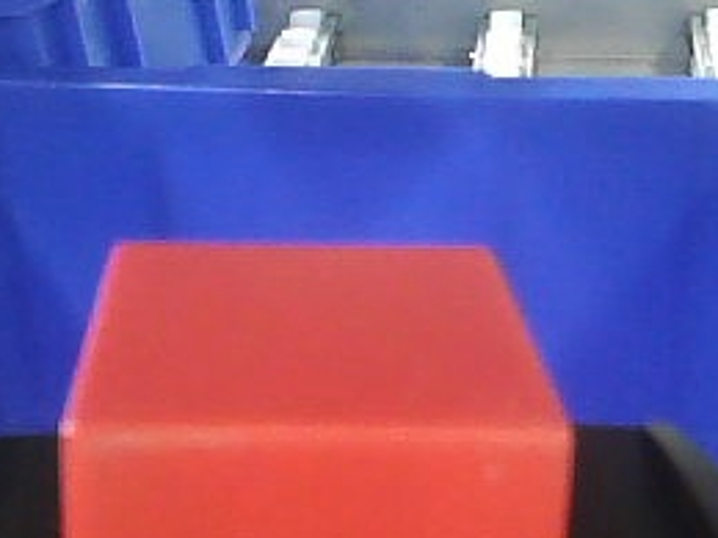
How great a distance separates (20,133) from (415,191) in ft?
0.515

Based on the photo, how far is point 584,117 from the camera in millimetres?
497

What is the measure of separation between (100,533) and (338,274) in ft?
0.110

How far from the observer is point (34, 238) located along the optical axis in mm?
558

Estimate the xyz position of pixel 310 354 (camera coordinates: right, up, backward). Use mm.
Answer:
(-4, -7, -105)

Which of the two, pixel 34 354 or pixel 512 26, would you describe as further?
pixel 512 26

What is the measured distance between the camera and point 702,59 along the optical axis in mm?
898

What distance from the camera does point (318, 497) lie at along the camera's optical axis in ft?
0.320

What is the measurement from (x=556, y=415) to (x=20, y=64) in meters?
0.477

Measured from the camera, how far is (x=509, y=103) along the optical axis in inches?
19.61

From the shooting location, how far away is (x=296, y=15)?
986mm

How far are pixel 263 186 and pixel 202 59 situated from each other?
27.1cm

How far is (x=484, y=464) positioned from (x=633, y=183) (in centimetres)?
42.3

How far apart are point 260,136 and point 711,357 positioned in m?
0.192

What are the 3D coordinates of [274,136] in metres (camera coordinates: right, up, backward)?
(-0.032, 0.050, -0.518)

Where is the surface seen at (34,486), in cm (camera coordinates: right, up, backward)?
(-2.4, -1.6, -10.3)

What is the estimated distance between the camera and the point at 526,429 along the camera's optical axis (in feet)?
0.322

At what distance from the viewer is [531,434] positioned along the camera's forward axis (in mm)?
98

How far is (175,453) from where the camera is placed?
9.5cm
